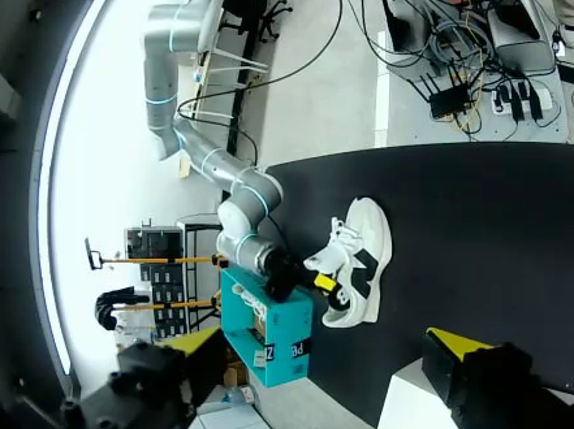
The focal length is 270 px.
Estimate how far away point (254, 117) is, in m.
3.038
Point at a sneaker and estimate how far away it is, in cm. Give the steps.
Pixel: (357, 255)
Opposite edges: (348, 211), (348, 326)
Size in pixels = 326 − 211 = 115 px
Real size ≈ 25.1 cm
Distance = focal length × real size ÷ size in pixels = 270 × 25.1 ÷ 115 = 58.9 cm
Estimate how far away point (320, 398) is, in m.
2.024
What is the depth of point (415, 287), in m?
0.527
